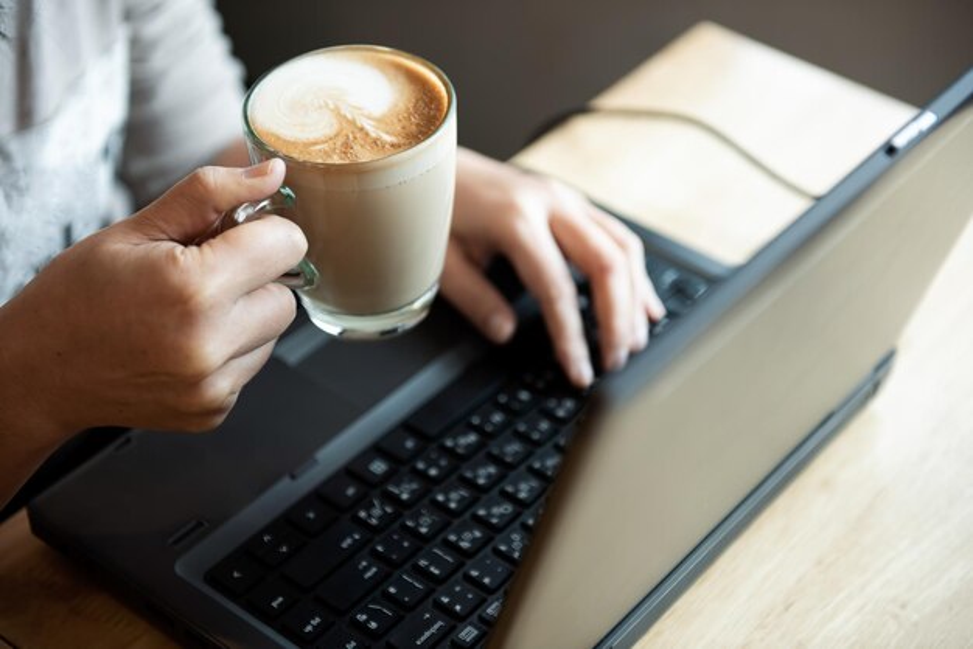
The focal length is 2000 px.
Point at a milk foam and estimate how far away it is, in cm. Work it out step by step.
Position in the image: (345, 106)
Edges: (247, 111), (446, 101)
Size in pixels = √((446 - 247)² + (111 - 101)²) = 199 px
Physical size ≈ 7.5 cm
Distance from the camera = focal length × physical size / size in pixels = 2000 × 7.5 / 199 = 75.4 cm
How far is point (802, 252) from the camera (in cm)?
65.5
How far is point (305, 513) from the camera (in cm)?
79.3
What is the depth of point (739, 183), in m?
0.993
